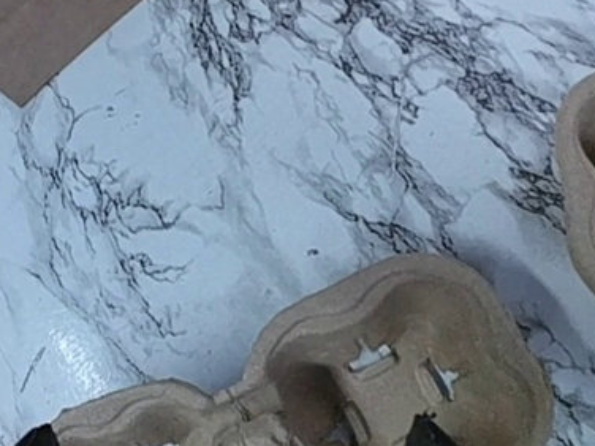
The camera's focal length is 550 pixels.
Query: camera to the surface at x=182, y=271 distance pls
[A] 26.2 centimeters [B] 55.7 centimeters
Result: [A]
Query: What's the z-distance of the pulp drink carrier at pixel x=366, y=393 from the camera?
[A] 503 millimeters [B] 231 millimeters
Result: [B]
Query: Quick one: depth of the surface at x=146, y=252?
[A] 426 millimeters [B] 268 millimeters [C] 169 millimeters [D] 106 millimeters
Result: [B]
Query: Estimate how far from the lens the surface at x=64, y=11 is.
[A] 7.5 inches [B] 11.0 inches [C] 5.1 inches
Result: [B]
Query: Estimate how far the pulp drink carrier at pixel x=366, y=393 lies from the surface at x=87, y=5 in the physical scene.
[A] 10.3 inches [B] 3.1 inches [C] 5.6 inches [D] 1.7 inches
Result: [A]
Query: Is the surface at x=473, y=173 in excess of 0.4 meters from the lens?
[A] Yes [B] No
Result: [B]
